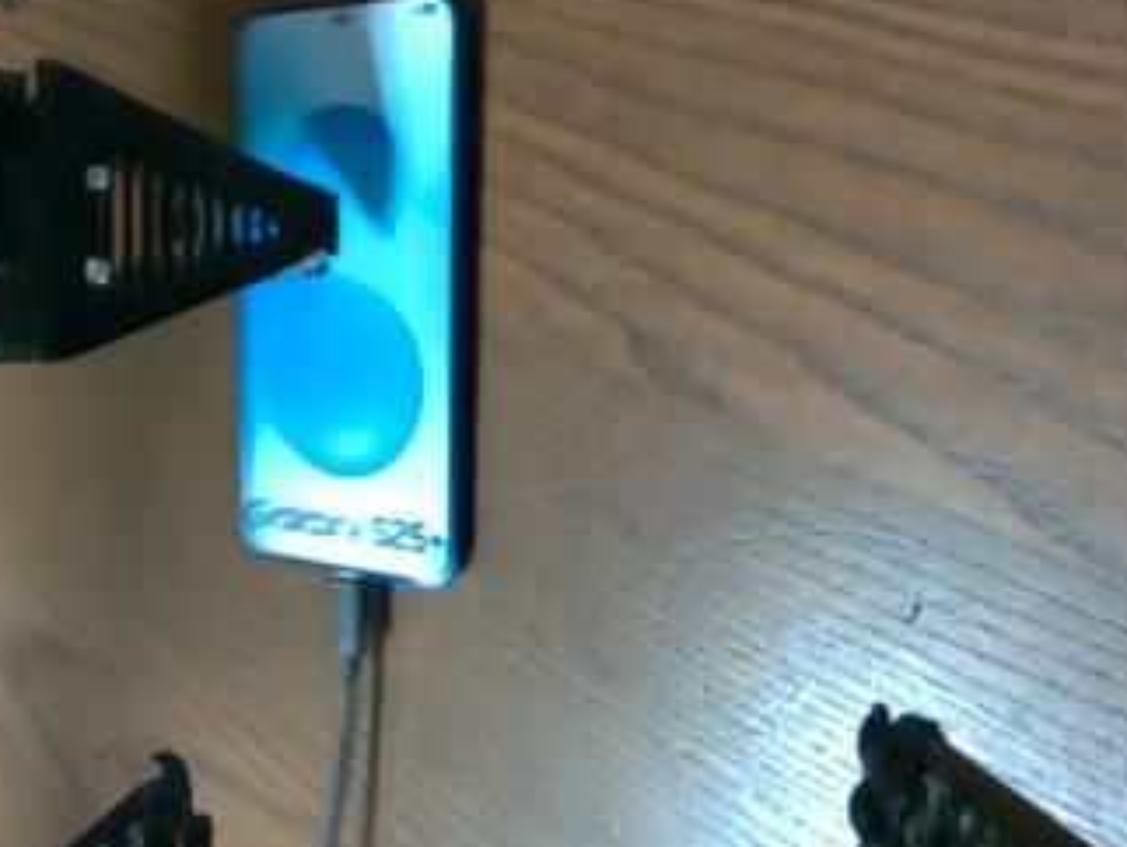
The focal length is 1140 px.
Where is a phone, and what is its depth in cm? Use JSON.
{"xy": [355, 71], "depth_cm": 30.4}
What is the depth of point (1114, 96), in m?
0.203
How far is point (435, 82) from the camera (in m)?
0.291
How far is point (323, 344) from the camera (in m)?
0.323
